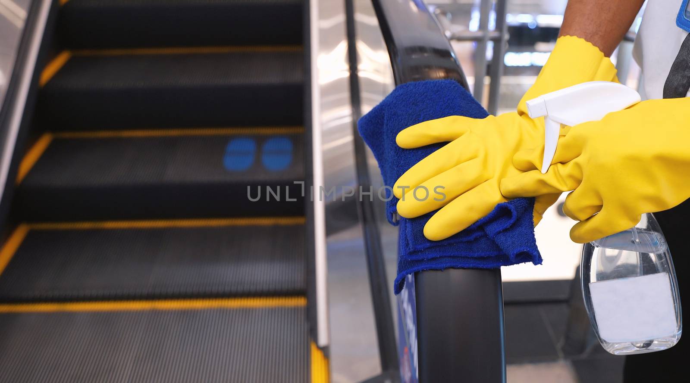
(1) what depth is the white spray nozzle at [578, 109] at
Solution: About 578 millimeters.
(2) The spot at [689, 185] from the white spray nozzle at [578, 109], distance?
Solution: About 123 millimeters.
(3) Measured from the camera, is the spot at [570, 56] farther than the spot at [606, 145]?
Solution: Yes.
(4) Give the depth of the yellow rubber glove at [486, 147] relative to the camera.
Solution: About 648 millimeters.
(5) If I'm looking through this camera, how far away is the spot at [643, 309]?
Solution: About 594 millimeters.
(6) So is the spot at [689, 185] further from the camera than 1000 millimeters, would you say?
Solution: No.
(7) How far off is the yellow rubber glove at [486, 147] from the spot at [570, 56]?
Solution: About 196 millimeters.
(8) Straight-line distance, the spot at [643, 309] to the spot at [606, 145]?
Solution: About 156 millimeters.
